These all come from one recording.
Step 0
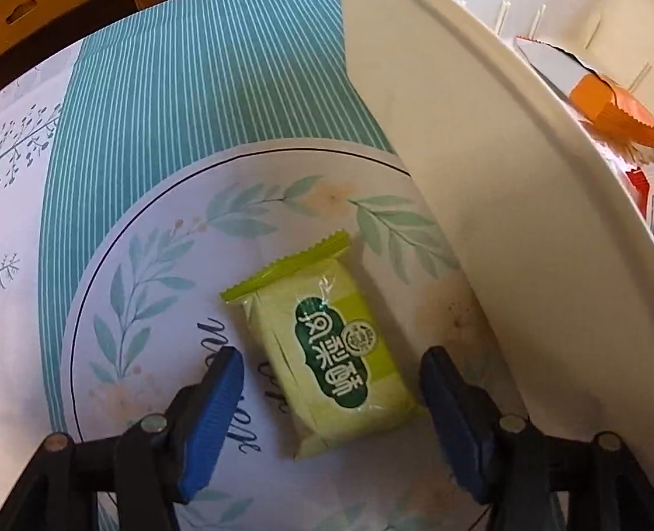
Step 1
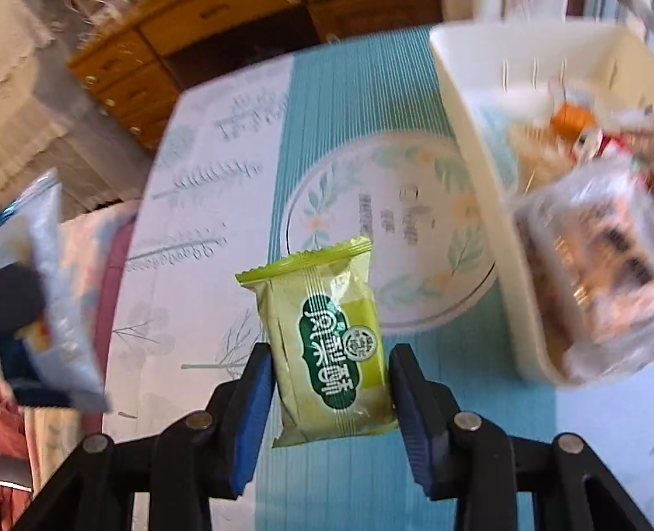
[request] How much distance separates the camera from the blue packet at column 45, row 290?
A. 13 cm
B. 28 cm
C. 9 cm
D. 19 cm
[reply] C. 9 cm
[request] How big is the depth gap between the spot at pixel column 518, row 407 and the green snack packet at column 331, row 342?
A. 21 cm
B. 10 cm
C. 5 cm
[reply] B. 10 cm
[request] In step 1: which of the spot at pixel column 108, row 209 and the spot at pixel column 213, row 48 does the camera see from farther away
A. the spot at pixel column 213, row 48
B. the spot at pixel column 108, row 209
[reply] A. the spot at pixel column 213, row 48
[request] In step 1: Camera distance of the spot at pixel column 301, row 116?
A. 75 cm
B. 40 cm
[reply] B. 40 cm
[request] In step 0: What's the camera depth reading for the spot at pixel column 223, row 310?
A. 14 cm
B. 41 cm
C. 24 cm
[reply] A. 14 cm
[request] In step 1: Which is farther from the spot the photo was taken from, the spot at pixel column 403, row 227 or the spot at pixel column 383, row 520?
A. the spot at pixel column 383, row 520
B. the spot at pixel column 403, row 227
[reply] B. the spot at pixel column 403, row 227
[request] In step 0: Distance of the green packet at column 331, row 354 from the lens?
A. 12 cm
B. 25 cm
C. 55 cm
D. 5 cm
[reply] A. 12 cm
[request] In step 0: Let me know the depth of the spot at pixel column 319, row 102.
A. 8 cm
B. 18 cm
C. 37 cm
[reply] B. 18 cm
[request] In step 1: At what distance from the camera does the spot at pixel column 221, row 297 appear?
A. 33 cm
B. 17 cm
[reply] A. 33 cm
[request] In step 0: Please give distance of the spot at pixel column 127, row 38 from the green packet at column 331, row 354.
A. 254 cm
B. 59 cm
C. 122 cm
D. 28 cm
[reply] D. 28 cm
